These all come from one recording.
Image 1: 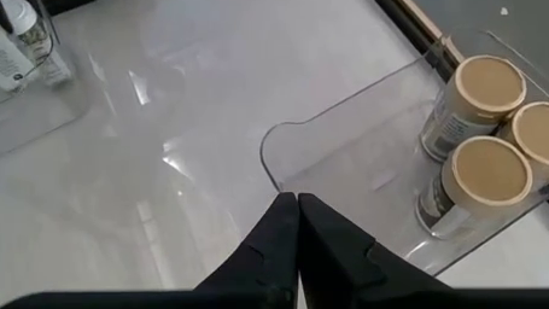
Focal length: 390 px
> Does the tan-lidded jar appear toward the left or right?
Right.
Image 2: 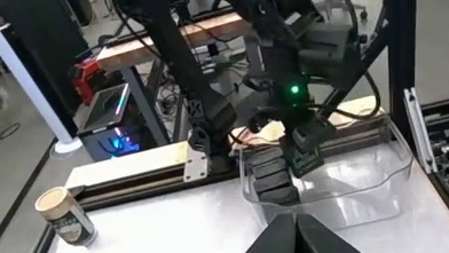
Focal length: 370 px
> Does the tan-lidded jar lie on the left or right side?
Left.
